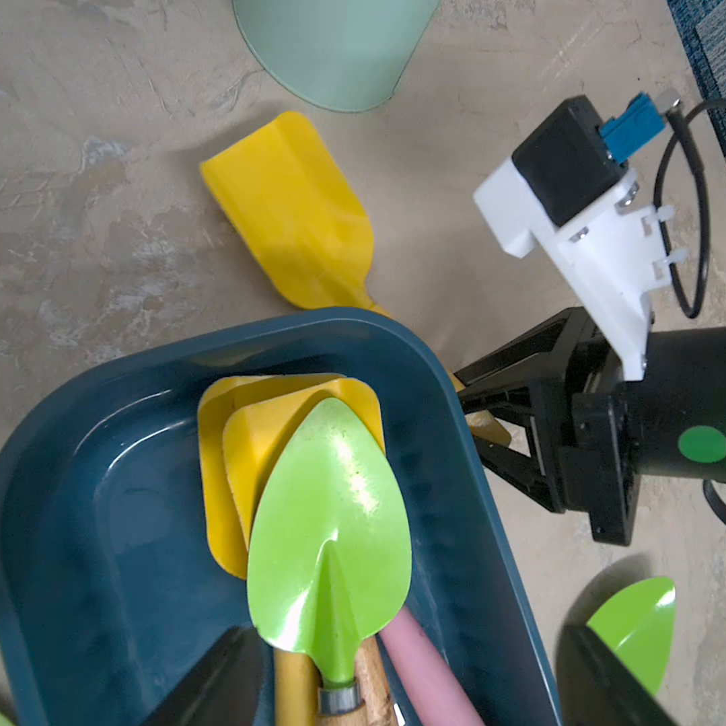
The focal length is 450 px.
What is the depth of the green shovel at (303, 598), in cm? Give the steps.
Real size ~ 6.5 cm
Edge pixels: (247, 589), (395, 613)
Size in pixels = sqrt((395 - 247)**2 + (613 - 589)**2) = 150 px
Distance from the camera = focal length * real size / size in pixels = 450 * 6.5 / 150 = 19.5 cm
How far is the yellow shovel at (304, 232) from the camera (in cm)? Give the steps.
Real size ~ 6.6 cm
Edge pixels: (258, 261), (358, 199)
Size in pixels = sqrt((358 - 258)**2 + (261 - 199)**2) = 118 px
Distance from the camera = focal length * real size / size in pixels = 450 * 6.6 / 118 = 25.2 cm
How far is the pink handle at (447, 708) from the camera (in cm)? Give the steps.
Real size ~ 2.3 cm
Edge pixels: (422, 723), (467, 698)
Size in pixels = sqrt((467 - 422)**2 + (723 - 698)**2) = 51 px
Distance from the camera = focal length * real size / size in pixels = 450 * 2.3 / 51 = 20.3 cm
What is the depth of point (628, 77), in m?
0.40
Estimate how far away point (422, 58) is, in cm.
30.1
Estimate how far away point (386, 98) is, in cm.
27.7
